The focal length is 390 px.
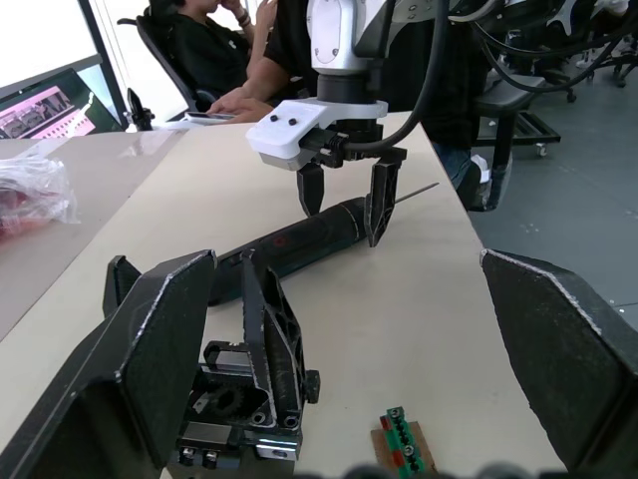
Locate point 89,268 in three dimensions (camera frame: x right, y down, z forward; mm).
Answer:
(-212, 29, 362)

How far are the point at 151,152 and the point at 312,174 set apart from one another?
1.242 ft

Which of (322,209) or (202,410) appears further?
(322,209)

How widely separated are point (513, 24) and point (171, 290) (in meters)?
0.38

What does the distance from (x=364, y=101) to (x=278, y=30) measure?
82.7 cm

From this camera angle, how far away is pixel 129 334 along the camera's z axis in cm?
6.2

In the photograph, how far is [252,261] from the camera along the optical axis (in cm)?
12.6

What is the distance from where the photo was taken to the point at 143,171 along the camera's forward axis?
539mm

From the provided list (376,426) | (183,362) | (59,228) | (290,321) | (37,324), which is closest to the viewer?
(183,362)

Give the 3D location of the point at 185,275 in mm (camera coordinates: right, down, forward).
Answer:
(-27, 8, 80)

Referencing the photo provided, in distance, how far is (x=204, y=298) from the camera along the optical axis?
94mm

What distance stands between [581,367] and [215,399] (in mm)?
151

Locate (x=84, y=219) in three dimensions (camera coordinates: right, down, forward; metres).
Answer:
(-0.263, -0.021, 0.438)

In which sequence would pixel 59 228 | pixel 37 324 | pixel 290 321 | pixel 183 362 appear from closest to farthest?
pixel 183 362, pixel 290 321, pixel 37 324, pixel 59 228

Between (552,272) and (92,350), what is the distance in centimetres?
8.1

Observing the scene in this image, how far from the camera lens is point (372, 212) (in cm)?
31.3

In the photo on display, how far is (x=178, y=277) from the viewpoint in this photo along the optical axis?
76mm

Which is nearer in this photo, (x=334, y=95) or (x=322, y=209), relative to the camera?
(x=334, y=95)

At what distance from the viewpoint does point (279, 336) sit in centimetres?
14.0

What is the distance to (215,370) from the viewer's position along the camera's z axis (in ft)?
0.60

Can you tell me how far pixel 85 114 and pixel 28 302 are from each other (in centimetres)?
82.0

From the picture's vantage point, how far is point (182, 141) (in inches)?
24.90

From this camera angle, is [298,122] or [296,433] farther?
[298,122]
